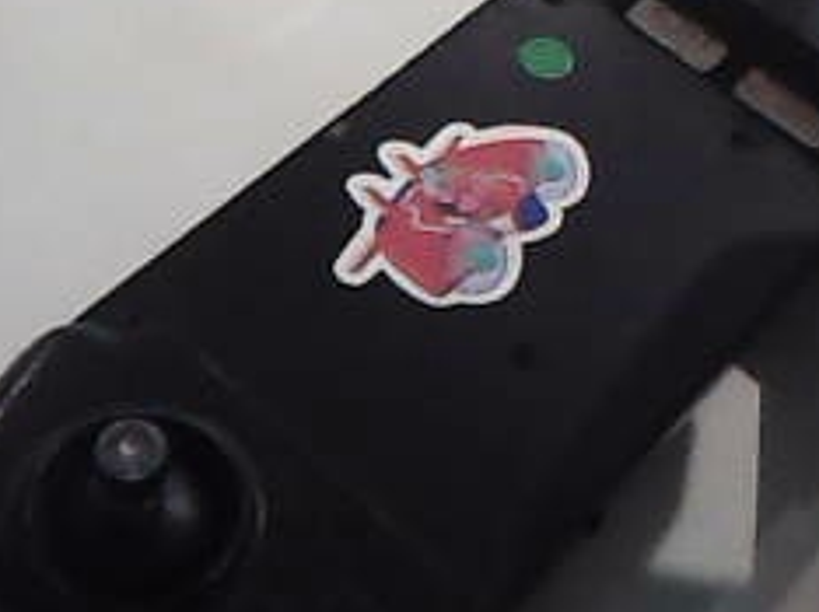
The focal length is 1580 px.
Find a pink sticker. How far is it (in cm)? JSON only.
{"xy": [463, 215], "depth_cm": 27.1}
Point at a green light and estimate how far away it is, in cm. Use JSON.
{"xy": [547, 68], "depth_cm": 29.4}
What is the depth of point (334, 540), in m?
0.216
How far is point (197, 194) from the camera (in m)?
0.296
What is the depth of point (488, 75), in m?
0.290
